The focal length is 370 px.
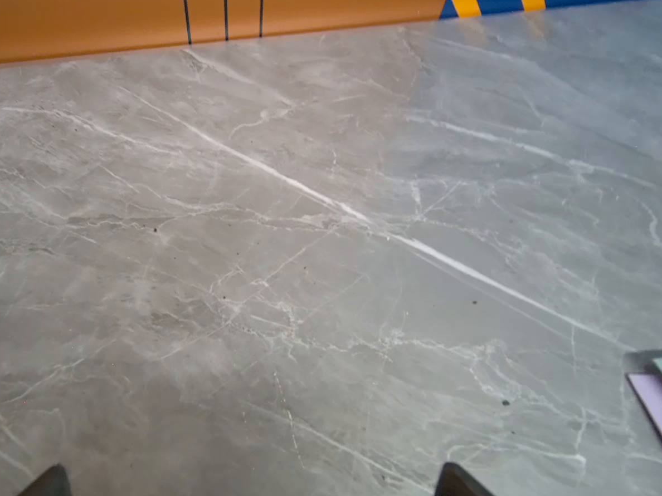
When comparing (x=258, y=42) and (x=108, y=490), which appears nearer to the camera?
(x=108, y=490)

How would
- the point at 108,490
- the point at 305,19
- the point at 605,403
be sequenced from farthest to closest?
the point at 305,19 → the point at 605,403 → the point at 108,490

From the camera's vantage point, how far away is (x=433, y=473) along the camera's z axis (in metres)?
0.164

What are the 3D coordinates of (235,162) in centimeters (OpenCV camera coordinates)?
(-6.7, -5.5, 25.4)

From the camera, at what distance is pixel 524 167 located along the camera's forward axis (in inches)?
11.55

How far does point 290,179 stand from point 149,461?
175mm

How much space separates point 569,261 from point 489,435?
0.118 meters

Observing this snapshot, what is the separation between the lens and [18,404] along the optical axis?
0.141m

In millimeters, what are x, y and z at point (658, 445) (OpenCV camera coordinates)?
(140, 82, 193)

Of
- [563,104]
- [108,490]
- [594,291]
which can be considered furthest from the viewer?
[563,104]

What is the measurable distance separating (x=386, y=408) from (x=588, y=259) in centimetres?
15.6

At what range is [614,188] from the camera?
29.5 centimetres

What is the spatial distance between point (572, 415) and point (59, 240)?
10.84 inches

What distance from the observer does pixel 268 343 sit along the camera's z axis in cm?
18.3

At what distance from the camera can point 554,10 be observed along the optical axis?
46.4 cm

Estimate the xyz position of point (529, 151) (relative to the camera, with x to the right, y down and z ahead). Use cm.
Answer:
(13.6, -6.4, 30.7)

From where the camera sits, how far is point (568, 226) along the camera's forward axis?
10.44 inches

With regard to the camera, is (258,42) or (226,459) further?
(258,42)

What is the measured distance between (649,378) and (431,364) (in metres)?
0.103

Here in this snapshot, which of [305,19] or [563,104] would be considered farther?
[305,19]

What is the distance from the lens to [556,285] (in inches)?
9.24

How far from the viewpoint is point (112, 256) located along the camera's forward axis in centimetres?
19.4

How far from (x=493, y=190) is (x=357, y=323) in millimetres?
137
